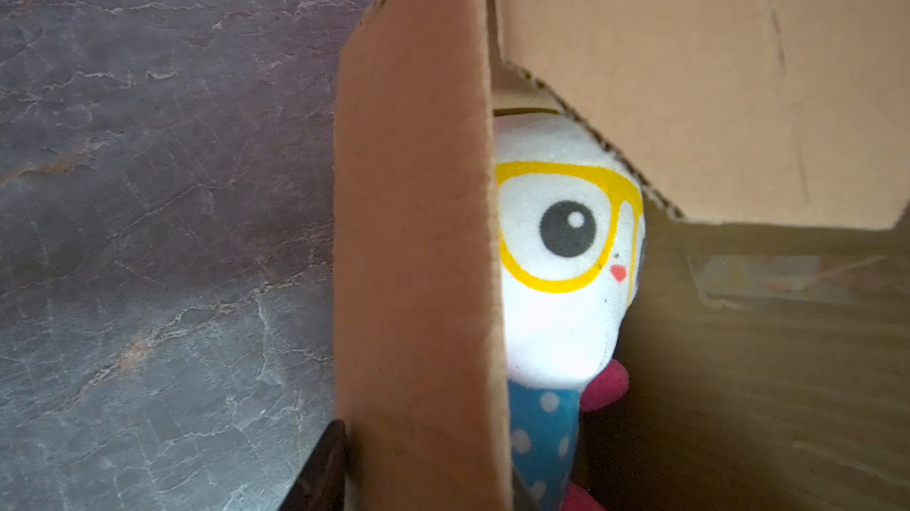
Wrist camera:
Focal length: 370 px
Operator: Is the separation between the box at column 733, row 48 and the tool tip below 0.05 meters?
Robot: nope
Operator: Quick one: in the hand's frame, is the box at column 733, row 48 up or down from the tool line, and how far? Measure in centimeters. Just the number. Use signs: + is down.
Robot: -8.6
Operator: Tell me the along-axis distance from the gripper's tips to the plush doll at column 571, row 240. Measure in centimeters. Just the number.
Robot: 5.3
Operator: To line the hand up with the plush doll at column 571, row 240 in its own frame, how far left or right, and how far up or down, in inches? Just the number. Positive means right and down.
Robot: 2.4, -1.0
